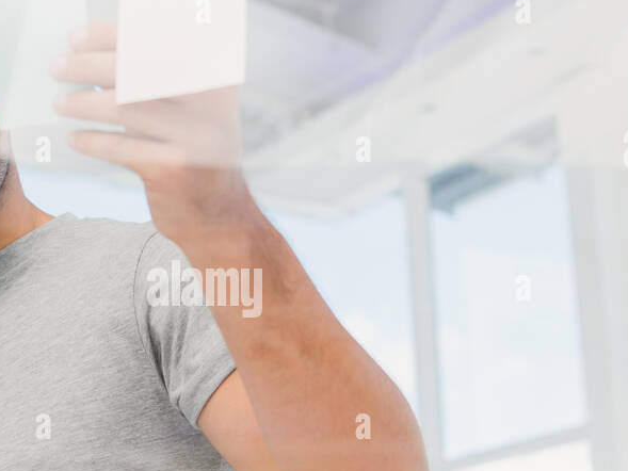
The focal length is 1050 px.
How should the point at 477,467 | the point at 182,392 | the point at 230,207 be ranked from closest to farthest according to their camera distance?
the point at 230,207
the point at 182,392
the point at 477,467

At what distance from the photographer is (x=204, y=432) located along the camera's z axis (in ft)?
1.96

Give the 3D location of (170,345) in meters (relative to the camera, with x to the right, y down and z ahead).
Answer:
(-0.09, 0.07, 0.62)

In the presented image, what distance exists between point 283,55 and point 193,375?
21 centimetres

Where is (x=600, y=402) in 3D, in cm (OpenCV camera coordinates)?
(21, 12, 79)

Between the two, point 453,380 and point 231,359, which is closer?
point 231,359

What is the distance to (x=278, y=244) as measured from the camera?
0.52 m

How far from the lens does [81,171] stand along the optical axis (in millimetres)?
674

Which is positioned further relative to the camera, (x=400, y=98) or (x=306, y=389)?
(x=400, y=98)

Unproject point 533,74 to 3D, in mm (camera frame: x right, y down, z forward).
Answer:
(135, -99, 686)

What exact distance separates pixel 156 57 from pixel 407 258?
0.78 ft

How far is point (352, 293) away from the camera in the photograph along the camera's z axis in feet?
2.19

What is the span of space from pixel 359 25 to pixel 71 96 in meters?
0.24

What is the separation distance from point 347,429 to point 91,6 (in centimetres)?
29

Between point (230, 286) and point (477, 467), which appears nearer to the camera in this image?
point (230, 286)

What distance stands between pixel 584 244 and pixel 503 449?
16 centimetres

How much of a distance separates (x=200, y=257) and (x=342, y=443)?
0.13m

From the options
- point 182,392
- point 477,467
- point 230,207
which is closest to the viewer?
point 230,207

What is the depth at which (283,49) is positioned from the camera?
2.17 feet

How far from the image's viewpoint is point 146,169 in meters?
0.49

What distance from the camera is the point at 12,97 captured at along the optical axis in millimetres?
612

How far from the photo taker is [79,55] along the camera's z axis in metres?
0.51

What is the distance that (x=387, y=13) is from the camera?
696 mm
